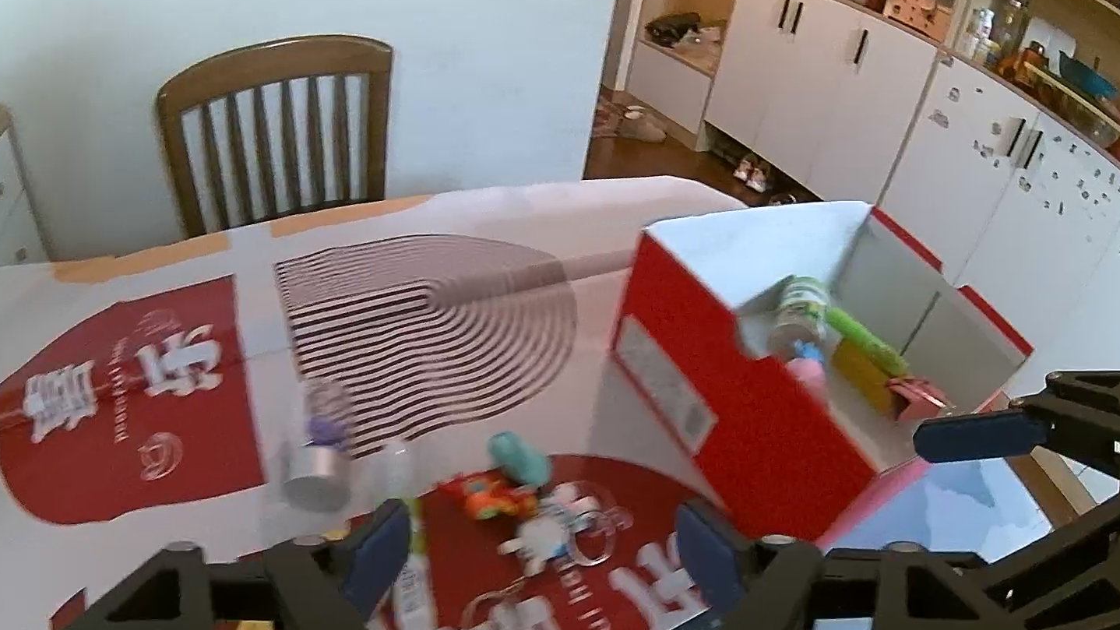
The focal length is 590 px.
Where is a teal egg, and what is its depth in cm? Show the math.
Position in the image: (519, 459)
Edge pixels: (489, 439), (548, 482)
Apparent size = √((548 − 489)² + (482 − 439)²) = 73 px
Actual size ≈ 4.1 cm
Distance from the camera = focal length × actual size / apparent size = 590 × 4.1 / 73 = 33.1 cm
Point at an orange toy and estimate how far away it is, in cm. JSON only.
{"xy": [491, 498], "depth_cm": 30.8}
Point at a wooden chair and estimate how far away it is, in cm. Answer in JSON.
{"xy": [278, 124], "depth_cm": 99.3}
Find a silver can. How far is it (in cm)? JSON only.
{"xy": [314, 466], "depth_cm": 28.7}
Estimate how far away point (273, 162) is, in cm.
104.1
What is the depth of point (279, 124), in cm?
99.3
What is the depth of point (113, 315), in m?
0.382
